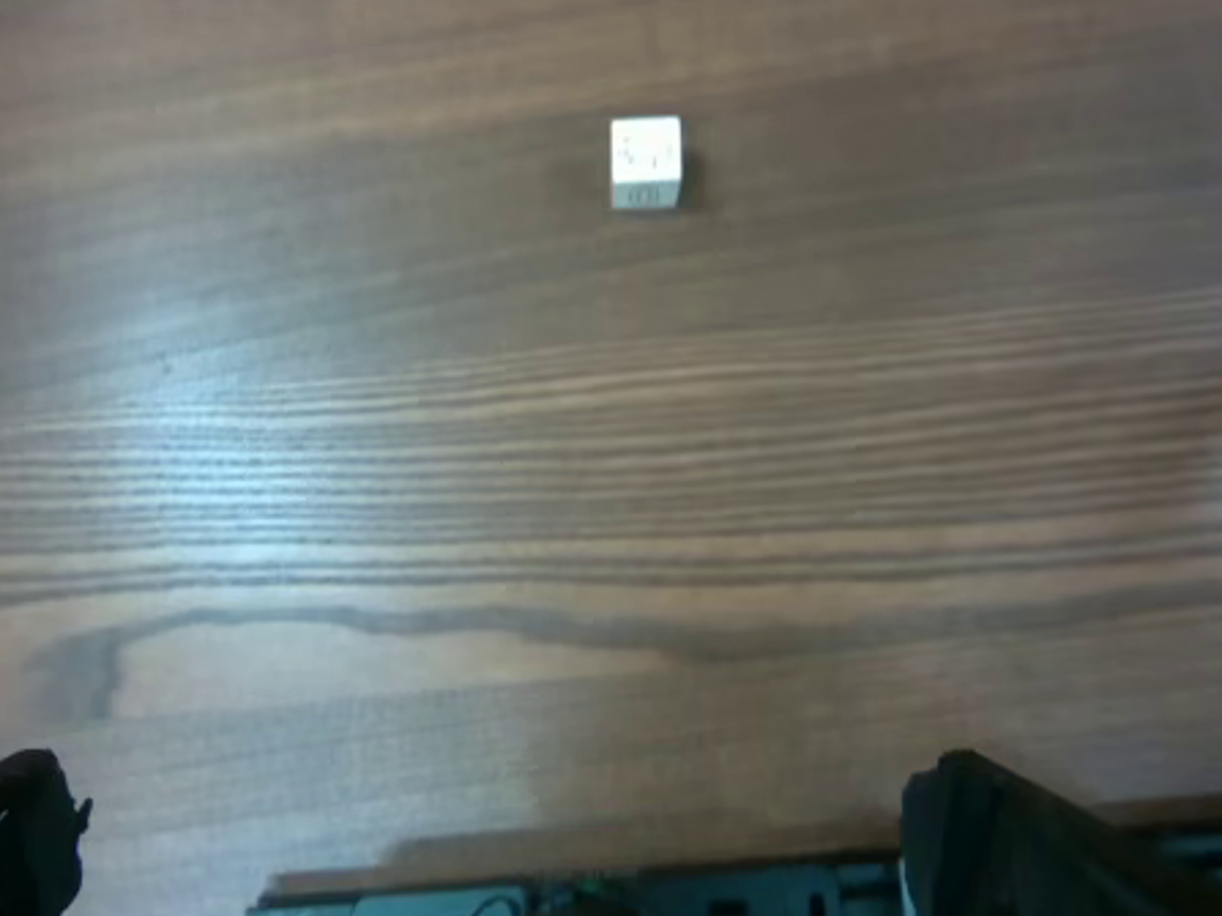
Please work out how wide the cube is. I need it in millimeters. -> Probably around 29 mm.
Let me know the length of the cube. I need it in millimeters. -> Best guess, 43 mm.
